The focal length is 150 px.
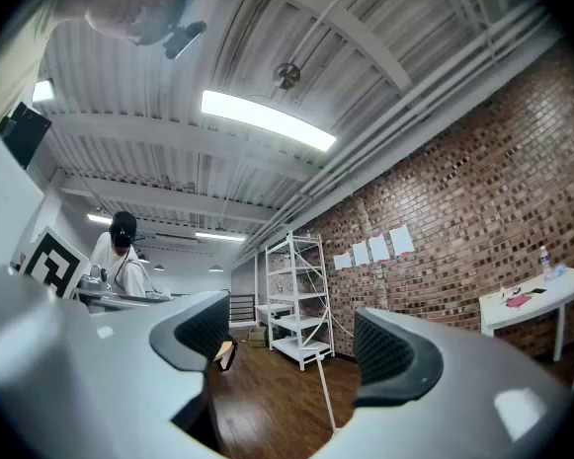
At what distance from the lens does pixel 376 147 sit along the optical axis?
57.76 inches

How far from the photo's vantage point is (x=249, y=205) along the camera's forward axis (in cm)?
322.3

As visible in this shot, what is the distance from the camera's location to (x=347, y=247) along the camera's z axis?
6.686 ft

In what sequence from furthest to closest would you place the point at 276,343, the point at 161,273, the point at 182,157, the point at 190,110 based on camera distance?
the point at 161,273 → the point at 276,343 → the point at 182,157 → the point at 190,110

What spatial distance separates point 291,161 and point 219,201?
1731 millimetres

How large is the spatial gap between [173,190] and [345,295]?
350.8 cm

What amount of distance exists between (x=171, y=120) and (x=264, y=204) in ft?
7.775

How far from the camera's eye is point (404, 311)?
4.011 ft

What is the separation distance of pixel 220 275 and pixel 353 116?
595.6 cm

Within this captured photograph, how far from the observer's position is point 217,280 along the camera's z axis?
17.024 feet

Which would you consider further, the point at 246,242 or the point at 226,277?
the point at 226,277

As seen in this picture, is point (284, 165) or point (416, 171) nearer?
point (416, 171)

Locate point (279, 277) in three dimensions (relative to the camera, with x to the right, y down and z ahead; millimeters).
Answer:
(-183, 1127, 3401)

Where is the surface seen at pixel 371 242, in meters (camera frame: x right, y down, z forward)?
(1.052, 0.167, 1.709)

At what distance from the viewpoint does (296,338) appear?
7.964 feet

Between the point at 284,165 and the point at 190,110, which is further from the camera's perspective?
the point at 284,165

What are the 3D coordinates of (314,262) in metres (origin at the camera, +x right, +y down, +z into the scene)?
(0.488, 0.578, 2.596)

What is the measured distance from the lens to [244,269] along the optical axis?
5.412 m

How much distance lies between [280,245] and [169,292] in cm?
274.9

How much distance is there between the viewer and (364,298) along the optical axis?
1.678 metres

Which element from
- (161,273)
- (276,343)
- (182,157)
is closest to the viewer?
(182,157)

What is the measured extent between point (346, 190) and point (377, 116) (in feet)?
3.685

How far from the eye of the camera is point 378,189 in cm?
168.5
